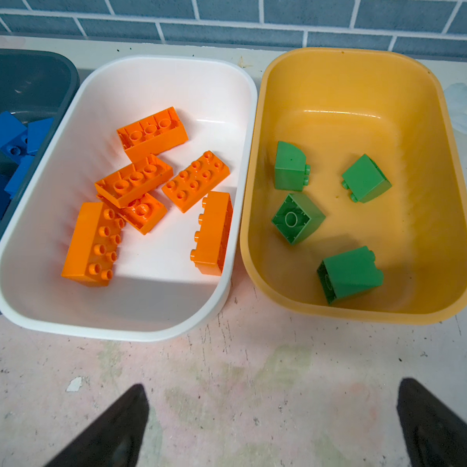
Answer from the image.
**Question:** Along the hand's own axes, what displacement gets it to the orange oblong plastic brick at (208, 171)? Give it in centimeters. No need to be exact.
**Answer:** 6 cm to the left, then 3 cm up, then 20 cm forward.

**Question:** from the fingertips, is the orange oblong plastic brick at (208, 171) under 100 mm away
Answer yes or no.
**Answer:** No.

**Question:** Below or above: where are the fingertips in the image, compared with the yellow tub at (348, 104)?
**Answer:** Below.

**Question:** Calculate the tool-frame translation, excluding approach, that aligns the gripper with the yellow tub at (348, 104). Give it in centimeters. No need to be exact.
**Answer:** 9 cm to the right, then 8 cm up.

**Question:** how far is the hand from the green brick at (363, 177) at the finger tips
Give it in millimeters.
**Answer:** 210 mm.

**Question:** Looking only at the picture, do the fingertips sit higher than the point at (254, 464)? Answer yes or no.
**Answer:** Yes.

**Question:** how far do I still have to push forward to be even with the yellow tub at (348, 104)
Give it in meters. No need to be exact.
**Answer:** 0.27 m.

